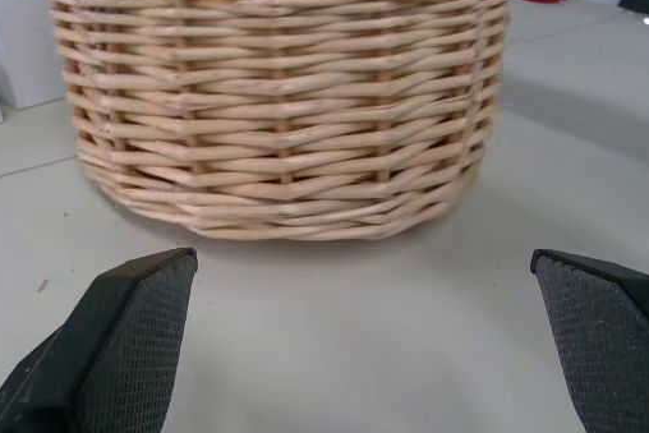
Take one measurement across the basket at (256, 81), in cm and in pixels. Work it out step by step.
Actual size: about 16.9 cm
Endpoints: (65, 81), (498, 81)
Apparent size = 498 - 65 = 433 px
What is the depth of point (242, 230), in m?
0.193
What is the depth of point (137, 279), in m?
0.078
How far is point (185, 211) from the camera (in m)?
0.195
